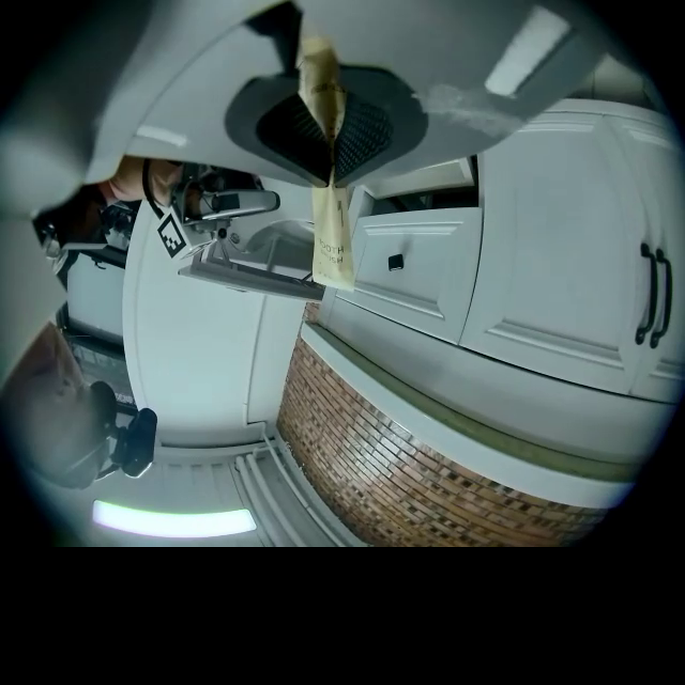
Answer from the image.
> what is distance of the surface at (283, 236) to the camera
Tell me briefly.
Depth: 97.6 cm.
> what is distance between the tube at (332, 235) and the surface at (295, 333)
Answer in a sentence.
It comes to 139.3 cm.
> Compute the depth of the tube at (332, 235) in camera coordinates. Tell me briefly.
Around 10.9 cm.
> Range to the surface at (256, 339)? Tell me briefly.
113.5 cm from the camera.
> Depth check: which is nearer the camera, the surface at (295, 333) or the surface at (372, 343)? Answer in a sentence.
It's the surface at (372, 343).
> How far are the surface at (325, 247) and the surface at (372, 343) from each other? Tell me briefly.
Roughly 26.3 cm.
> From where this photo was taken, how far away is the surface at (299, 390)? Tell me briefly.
Depth: 116.2 cm.
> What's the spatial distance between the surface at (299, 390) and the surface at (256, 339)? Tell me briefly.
~56.1 cm
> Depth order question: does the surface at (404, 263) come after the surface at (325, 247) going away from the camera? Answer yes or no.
Yes
